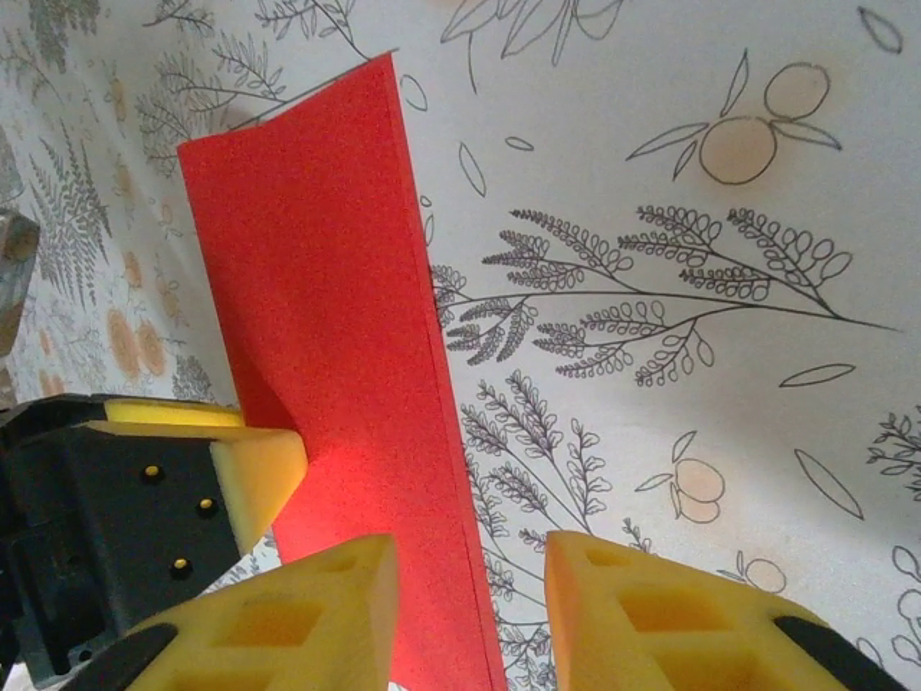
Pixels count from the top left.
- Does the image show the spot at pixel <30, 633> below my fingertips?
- yes
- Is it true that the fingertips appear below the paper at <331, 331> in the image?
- yes
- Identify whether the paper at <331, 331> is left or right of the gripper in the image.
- left
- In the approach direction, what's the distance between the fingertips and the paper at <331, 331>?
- 0.089 metres
